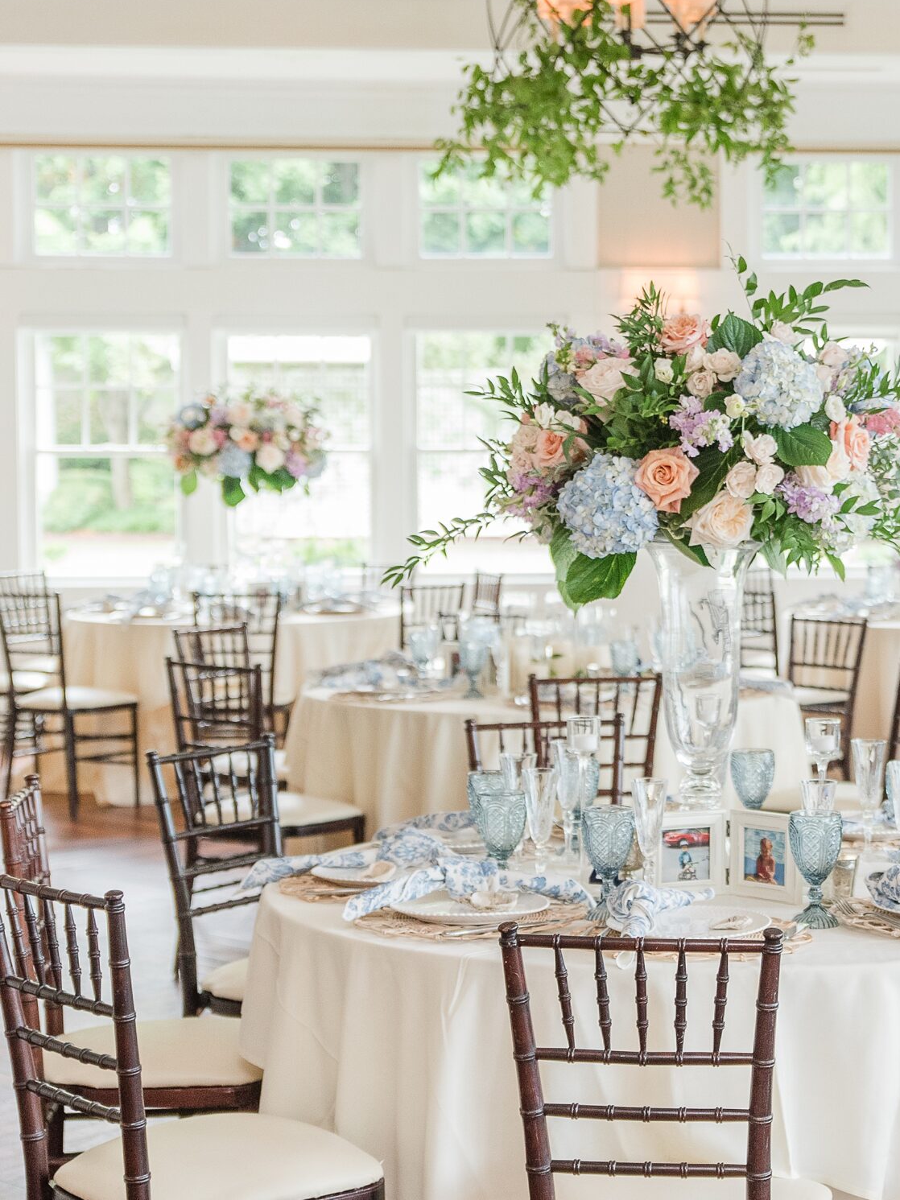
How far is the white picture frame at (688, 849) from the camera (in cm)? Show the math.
Edge pixels: (685, 809), (685, 884)
True size: about 13.8 cm
Size in the image = 884 - 809 = 75 px
Focal length: about 1950 px
Distance = focal length * true size / size in the image = 1950 * 13.8 / 75 = 358.8 cm
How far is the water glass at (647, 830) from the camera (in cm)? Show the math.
Edge pixels: (653, 778), (646, 880)
True size: about 18.7 cm
Size in the image = sqrt((653 - 646)^2 + (880 - 778)^2) = 102 px
Distance = focal length * true size / size in the image = 1950 * 18.7 / 102 = 357.5 cm
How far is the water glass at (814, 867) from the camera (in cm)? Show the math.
Edge pixels: (814, 814), (814, 929)
True size: about 20.3 cm
Size in the image = 929 - 814 = 115 px
Distance = focal length * true size / size in the image = 1950 * 20.3 / 115 = 344.2 cm
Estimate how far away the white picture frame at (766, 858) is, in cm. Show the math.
Edge pixels: (766, 811), (766, 900)
True size: about 16.1 cm
Size in the image = 900 - 811 = 89 px
Distance = focal length * true size / size in the image = 1950 * 16.1 / 89 = 352.8 cm
